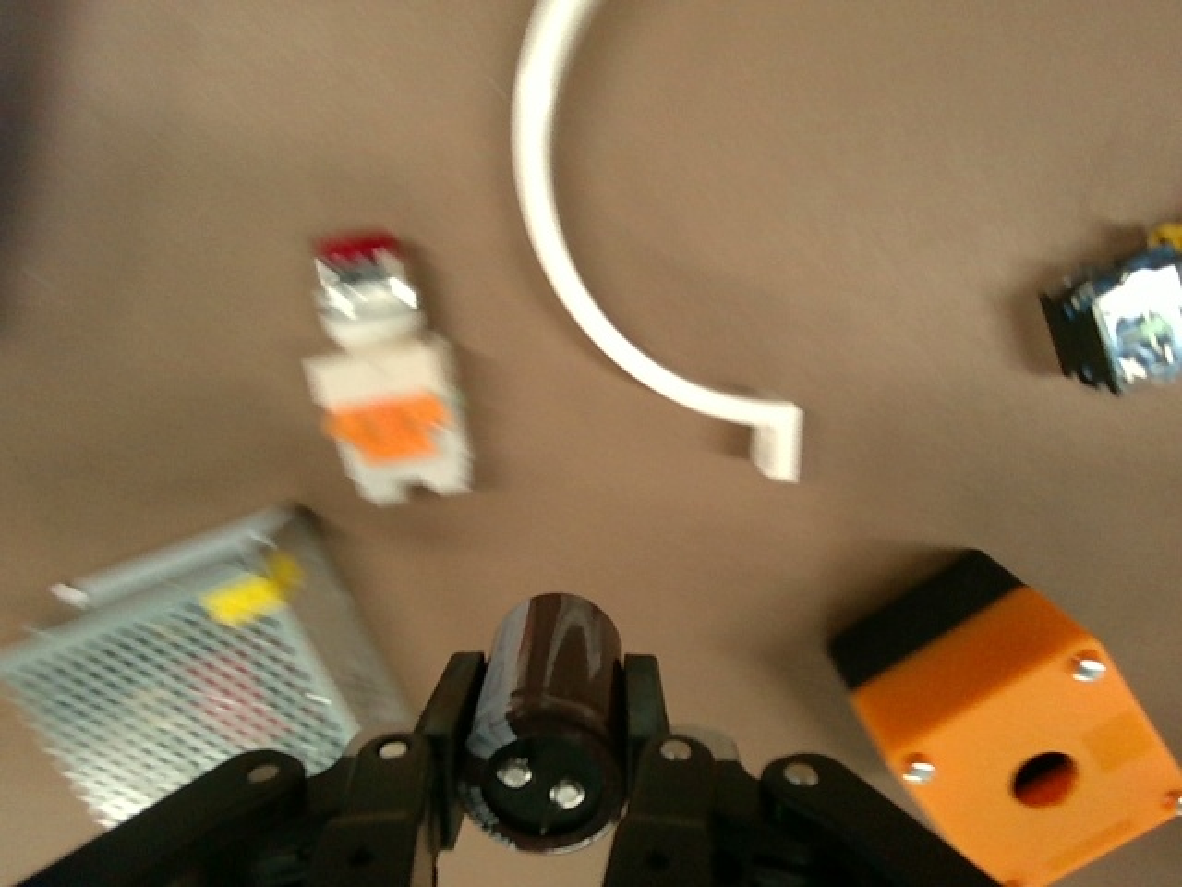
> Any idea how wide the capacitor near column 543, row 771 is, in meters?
Roughly 0.027 m
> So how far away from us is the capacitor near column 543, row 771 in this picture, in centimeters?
Roughly 12.5 cm
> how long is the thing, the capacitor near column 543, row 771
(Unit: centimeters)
Roughly 5.1 cm
